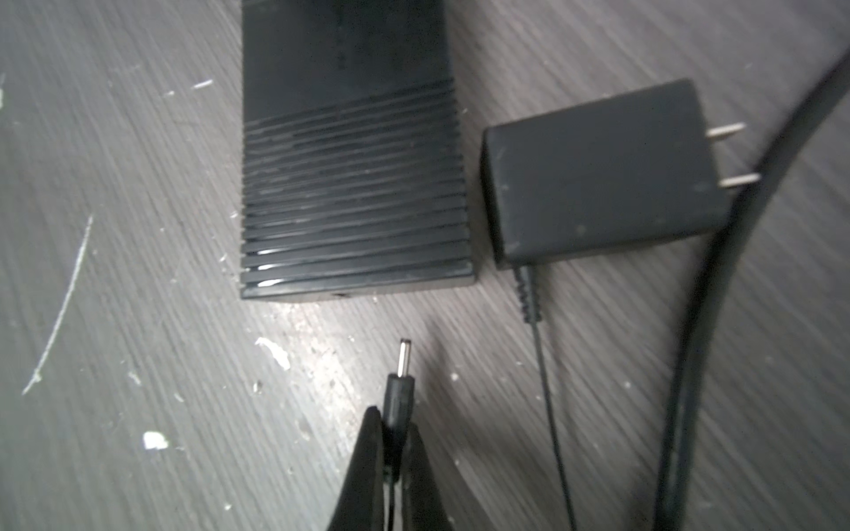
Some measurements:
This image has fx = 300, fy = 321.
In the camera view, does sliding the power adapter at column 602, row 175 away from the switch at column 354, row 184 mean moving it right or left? right
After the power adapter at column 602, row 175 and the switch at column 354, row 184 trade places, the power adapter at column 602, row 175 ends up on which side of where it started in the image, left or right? left
